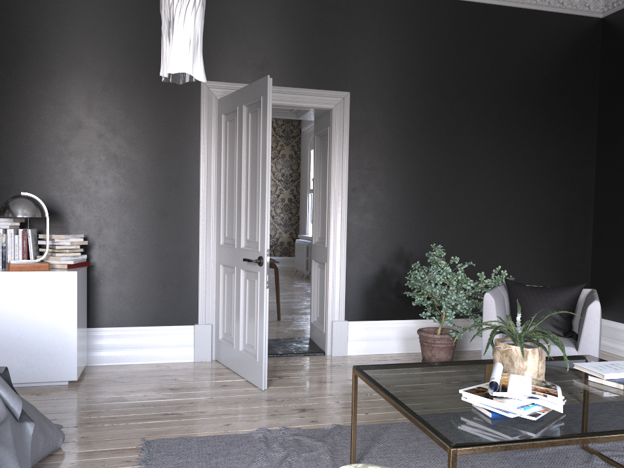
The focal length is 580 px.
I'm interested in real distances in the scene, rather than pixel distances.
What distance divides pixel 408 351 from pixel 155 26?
3.84 meters

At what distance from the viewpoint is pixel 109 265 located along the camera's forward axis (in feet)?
16.7

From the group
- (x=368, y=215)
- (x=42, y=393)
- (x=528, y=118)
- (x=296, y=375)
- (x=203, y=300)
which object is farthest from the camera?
(x=528, y=118)

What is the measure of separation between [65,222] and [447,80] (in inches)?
151

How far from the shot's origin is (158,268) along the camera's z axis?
5195 millimetres

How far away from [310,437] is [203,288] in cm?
220

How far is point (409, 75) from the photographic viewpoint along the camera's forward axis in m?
5.71

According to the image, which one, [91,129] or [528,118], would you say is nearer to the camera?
[91,129]

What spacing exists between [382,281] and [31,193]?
3.26 metres

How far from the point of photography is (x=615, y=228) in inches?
235

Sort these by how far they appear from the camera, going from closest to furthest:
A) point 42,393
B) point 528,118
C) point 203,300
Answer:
point 42,393
point 203,300
point 528,118

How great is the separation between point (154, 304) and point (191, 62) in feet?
11.0

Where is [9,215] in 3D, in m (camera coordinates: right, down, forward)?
(-2.20, -0.13, 4.26)

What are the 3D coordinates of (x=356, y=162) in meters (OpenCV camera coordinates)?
(0.43, -0.69, 5.61)

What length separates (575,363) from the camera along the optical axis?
2.91m

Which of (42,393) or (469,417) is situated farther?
(42,393)

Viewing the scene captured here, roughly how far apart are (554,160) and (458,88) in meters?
1.32

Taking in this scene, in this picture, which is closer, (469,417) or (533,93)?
(469,417)

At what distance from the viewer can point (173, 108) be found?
17.0 ft

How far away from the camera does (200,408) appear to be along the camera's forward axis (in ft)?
13.1

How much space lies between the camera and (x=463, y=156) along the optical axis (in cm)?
587

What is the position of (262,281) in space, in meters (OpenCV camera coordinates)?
(-0.38, 0.36, 4.41)

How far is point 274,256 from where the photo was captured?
1464cm
